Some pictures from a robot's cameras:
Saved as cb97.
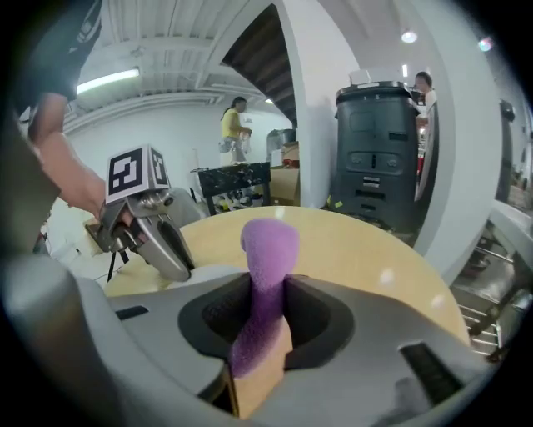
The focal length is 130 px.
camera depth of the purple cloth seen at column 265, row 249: 4 inches
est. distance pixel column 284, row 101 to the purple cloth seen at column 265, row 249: 110 inches
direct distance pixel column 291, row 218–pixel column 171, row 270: 10 inches
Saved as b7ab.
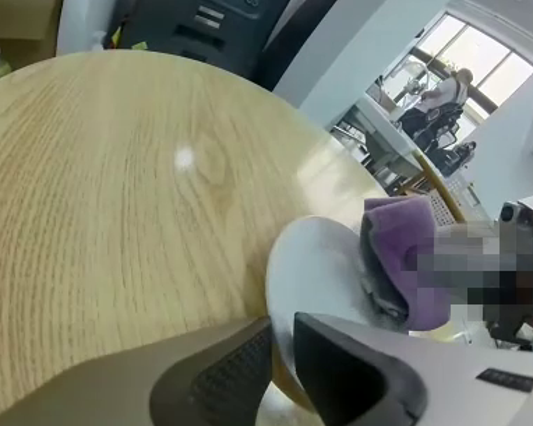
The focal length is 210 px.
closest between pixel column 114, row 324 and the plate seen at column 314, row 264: pixel column 114, row 324
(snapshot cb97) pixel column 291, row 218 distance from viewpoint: 12 inches
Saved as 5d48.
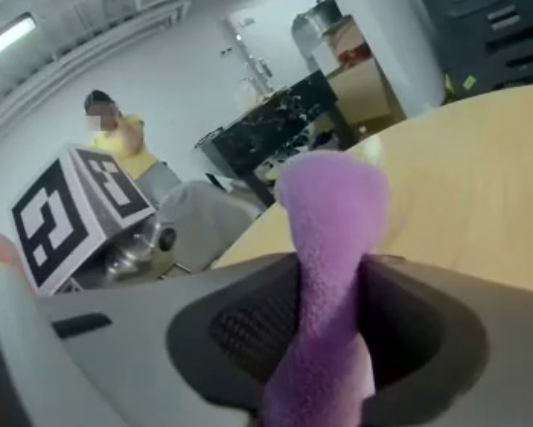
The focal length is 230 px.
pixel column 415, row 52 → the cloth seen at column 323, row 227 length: 40 inches
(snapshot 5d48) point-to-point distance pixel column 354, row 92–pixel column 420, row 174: 34 inches
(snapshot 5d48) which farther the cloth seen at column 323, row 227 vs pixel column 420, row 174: pixel column 420, row 174
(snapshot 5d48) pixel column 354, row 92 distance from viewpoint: 34 inches
